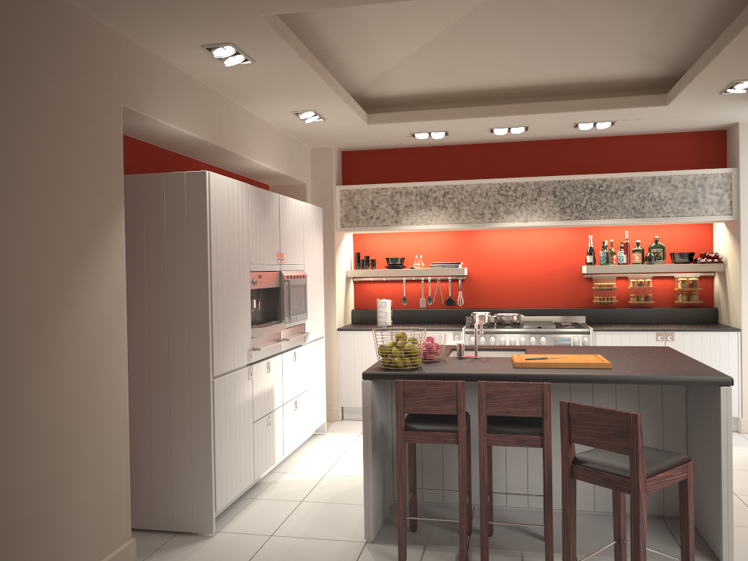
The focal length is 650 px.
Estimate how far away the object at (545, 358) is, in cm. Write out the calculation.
Edge pixels: (525, 359), (566, 357)
True size ≈ 25.7 cm
Apparent size = √((566 - 525)² + (359 - 357)²) = 41 px
Depth = focal length × true size / apparent size = 650 × 25.7 / 41 = 407.4 cm
